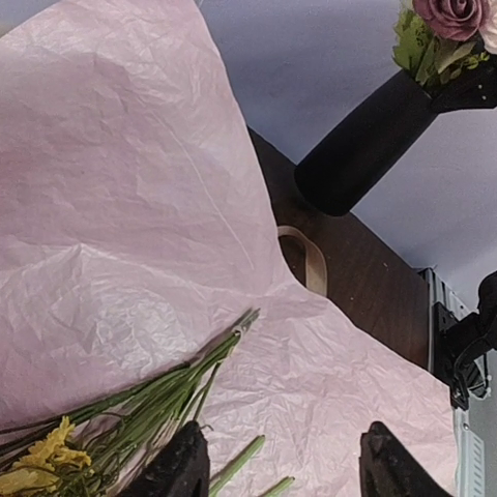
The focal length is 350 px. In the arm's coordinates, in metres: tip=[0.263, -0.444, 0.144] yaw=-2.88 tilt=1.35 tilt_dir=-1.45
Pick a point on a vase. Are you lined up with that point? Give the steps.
Vase: at (356, 154)
Spot straight below the gripper: (163, 493)
Gap right in the image ≈ 0.114 m
Gap up in the image ≈ 0.373 m
Image right, in the arm's axes = (cos(yaw), sin(yaw)) = (cos(-2.88), sin(-2.88)) = (-0.966, -0.259)
Image up, in the arm's axes = (-sin(yaw), cos(yaw)) = (0.259, -0.966)
Move = gap right · image right + gap up · image up = 0.114 · (-0.966, -0.259) + 0.373 · (0.259, -0.966) = (-0.014, -0.390) m
New position = tip + move = (0.263, -0.444) + (-0.014, -0.390) = (0.249, -0.834) m
Length of the move = √((-0.014)² + (-0.390)²) = 0.390 m
Lined up (within 0.02 m)? 0.390 ≥ 0.02, so no
